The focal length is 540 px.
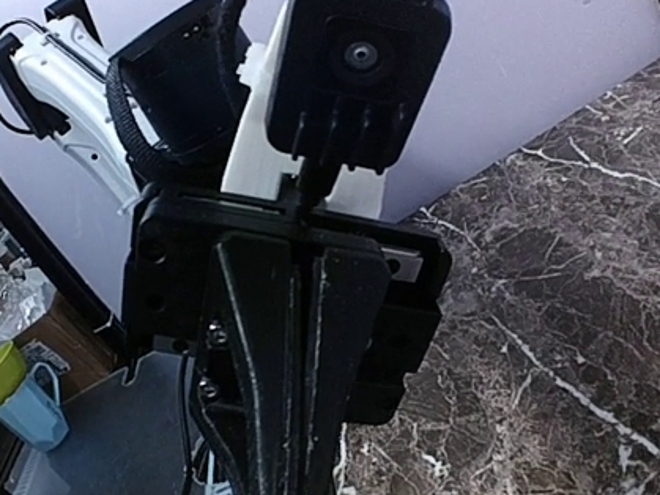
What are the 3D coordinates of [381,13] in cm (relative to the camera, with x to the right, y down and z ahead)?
(1.3, -5.1, 11.1)

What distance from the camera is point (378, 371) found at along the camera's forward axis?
17.9cm

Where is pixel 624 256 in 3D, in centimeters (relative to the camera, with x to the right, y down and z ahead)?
(26.7, 0.7, 44.0)

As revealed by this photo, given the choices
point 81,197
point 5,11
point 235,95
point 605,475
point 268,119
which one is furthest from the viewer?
point 81,197

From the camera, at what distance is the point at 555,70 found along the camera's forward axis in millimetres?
713

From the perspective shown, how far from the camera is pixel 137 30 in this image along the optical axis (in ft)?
1.998

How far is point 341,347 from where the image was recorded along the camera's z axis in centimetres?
12.9

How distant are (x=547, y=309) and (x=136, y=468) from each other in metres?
0.465

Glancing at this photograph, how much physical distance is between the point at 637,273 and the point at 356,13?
0.406 m

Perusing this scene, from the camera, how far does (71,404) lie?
772 millimetres

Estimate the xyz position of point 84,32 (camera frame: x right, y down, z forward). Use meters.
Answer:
(-0.198, -0.181, 0.390)

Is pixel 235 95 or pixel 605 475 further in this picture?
pixel 605 475

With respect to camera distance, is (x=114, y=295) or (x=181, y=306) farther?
(x=114, y=295)

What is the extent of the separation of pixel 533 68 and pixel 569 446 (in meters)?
0.553

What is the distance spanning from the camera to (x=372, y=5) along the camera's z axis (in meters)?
0.110

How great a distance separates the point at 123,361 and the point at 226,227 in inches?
28.62

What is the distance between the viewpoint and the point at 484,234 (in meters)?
0.589

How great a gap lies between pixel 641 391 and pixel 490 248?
0.834 feet

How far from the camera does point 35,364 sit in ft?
2.337

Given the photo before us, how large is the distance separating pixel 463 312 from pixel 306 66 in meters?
0.419

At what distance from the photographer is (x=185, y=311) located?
0.161 meters

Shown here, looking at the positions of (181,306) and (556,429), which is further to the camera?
(556,429)

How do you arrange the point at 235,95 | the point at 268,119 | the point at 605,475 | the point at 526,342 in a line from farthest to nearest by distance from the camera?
the point at 526,342
the point at 605,475
the point at 235,95
the point at 268,119
